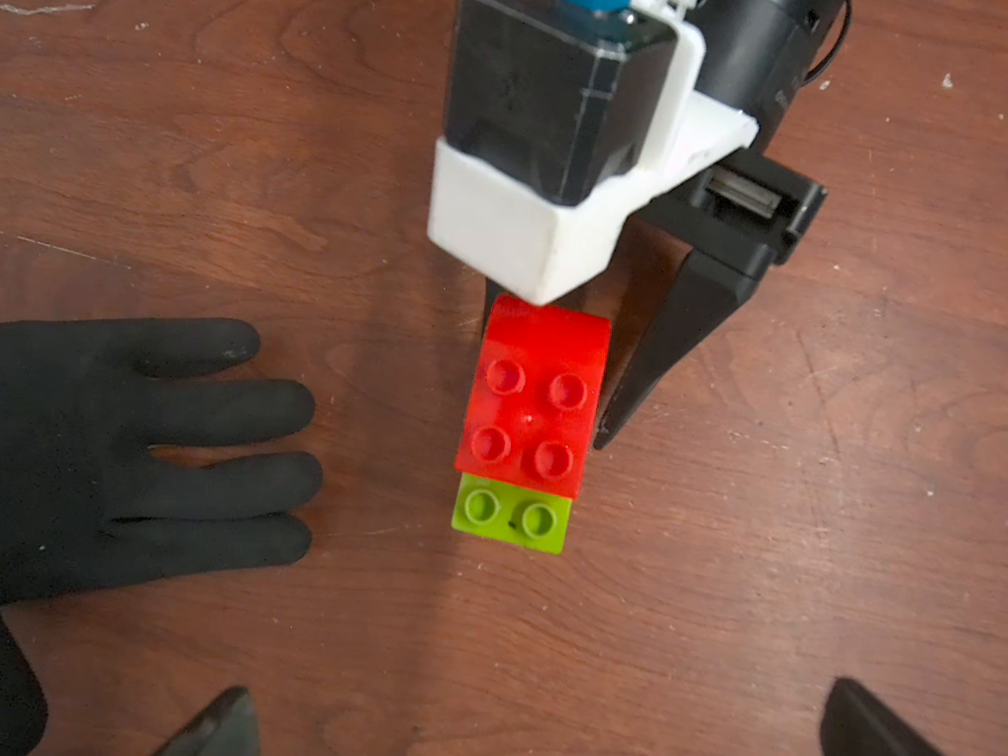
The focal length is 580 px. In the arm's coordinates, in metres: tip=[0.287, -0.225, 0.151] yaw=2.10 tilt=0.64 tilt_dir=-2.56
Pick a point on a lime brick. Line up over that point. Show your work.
Lime brick: at (510, 517)
Going straight down, the gripper lands at: (560, 564)
Gap right in the picture ≈ -0.014 m
Gap up in the picture ≈ 0.022 m
Picture right, in the arm's axes = (cos(yaw), sin(yaw)) = (cos(2.10), sin(2.10)) = (-0.505, 0.863)
Picture up, in the arm's axes = (-sin(yaw), cos(yaw)) = (-0.863, -0.505)
Move = gap right · picture right + gap up · picture up = -0.014 · (-0.505, 0.863) + 0.022 · (-0.863, -0.505) = (-0.012, -0.023) m
Goal = tip + move = (0.287, -0.225) + (-0.012, -0.023) = (0.275, -0.248) m
Distance to move = √((-0.012)² + (-0.023)²) = 0.026 m
Lined up before moving (within 0.02 m)? 0.026 ≥ 0.02, so no
